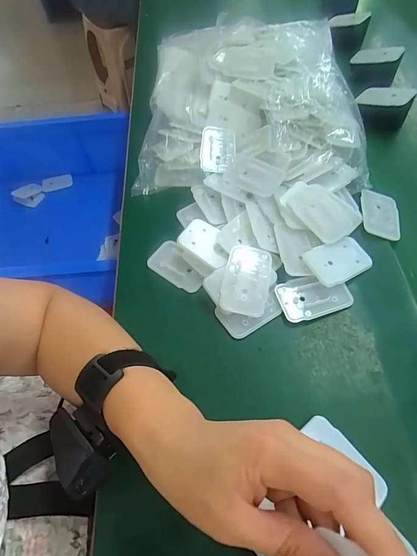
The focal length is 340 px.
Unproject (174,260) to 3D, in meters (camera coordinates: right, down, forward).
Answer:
(-0.037, -0.019, 0.378)

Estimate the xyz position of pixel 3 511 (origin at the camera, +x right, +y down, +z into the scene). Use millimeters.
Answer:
(-135, 154, 226)

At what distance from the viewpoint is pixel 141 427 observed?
8.26 inches

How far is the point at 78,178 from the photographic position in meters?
0.805

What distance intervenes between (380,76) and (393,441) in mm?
486

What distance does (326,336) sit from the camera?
0.321m

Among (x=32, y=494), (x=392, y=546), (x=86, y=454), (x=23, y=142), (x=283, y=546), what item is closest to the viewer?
(x=392, y=546)

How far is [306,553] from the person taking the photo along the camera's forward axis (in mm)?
164

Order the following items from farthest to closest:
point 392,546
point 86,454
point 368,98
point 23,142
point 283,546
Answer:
point 23,142
point 368,98
point 86,454
point 283,546
point 392,546

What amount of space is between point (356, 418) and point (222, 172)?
30.5 cm

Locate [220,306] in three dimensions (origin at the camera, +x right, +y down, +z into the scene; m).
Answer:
(0.012, 0.028, 0.333)

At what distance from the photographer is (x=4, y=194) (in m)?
0.794

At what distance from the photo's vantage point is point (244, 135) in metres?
0.442

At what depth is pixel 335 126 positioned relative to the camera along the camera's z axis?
38.5 cm

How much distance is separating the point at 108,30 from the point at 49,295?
1.289m

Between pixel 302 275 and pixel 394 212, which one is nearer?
pixel 302 275

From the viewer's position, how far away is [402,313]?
12.63 inches

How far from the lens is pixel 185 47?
468 mm

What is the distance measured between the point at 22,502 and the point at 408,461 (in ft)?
1.000

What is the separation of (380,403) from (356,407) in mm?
19

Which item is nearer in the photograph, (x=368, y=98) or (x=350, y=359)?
(x=350, y=359)

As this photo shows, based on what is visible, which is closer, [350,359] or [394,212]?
[350,359]

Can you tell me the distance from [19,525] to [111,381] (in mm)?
145
